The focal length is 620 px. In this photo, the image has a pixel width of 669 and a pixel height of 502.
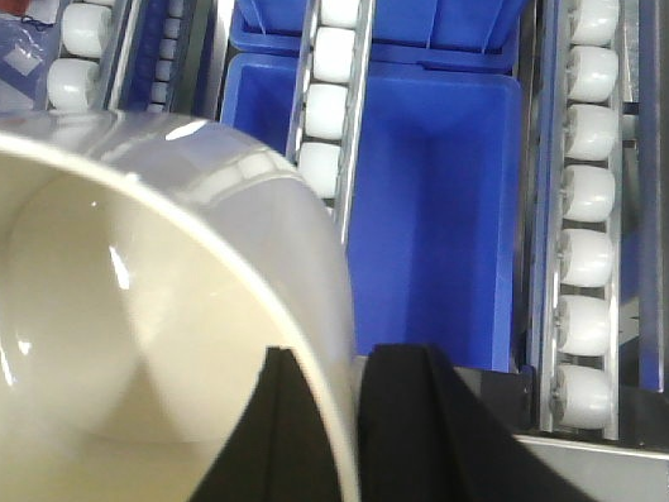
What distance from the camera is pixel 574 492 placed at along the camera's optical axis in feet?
0.241

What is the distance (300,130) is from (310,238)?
0.244 metres

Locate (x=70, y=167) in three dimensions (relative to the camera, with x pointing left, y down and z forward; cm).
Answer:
(3.5, -1.1, 8.5)

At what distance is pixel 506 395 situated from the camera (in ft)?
1.112

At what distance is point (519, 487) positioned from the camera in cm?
7.3

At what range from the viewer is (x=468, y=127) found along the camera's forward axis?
2.641 feet

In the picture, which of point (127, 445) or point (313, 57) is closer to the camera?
point (127, 445)

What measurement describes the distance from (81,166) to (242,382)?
9.6cm

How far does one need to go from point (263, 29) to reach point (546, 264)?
521 mm

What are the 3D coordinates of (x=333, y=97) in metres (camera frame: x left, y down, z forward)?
(0.001, -0.087, 0.352)

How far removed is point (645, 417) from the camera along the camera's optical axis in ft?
1.064

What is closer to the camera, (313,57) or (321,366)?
(321,366)

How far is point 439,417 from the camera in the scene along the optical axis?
0.292 feet

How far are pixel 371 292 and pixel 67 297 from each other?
0.678 m

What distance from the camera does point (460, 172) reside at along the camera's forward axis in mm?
858

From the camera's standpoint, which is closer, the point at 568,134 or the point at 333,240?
the point at 333,240

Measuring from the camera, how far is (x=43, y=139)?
0.087 m

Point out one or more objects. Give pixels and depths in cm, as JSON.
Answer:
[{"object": "white bin", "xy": [100, 357], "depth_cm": 17.2}, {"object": "blue crate", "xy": [421, 218], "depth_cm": 86.7}, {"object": "shelf", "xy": [586, 180], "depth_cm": 34.1}]
